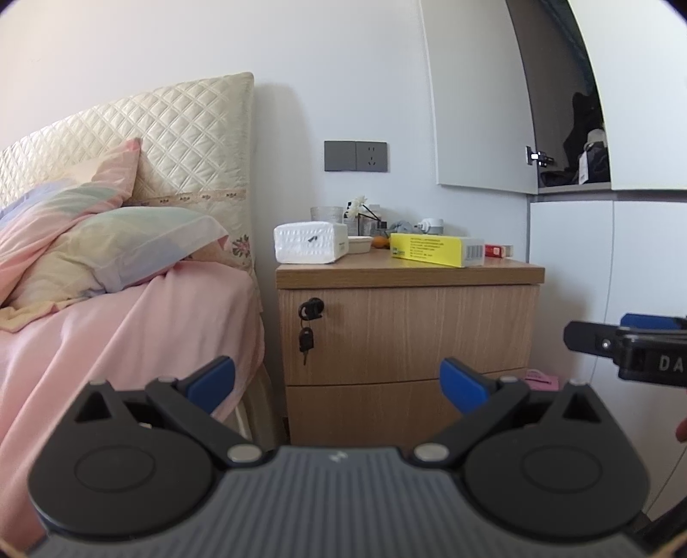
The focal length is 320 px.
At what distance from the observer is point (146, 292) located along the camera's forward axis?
1.071 ft

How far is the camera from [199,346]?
0.33m

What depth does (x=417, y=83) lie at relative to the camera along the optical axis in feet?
2.54

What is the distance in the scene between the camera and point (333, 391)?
0.44 m

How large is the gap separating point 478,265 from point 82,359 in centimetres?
46.8

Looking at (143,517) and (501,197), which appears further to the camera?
(501,197)

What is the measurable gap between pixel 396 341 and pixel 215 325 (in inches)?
9.72

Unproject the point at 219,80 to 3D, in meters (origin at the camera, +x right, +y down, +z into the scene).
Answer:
(-0.311, -0.524, 0.645)

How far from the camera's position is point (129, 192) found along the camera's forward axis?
57.4 centimetres

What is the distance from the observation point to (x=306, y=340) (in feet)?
1.31

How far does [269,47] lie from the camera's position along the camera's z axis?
721 millimetres

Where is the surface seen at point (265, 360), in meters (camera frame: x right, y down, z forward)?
(-0.201, 0.203, 0.821)

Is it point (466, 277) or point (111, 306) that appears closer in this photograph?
point (111, 306)

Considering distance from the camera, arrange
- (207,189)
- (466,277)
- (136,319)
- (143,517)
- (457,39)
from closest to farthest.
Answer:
(143,517) → (136,319) → (466,277) → (207,189) → (457,39)

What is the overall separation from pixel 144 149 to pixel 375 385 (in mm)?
745

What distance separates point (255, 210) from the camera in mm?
813

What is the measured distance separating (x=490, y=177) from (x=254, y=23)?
86.3 centimetres
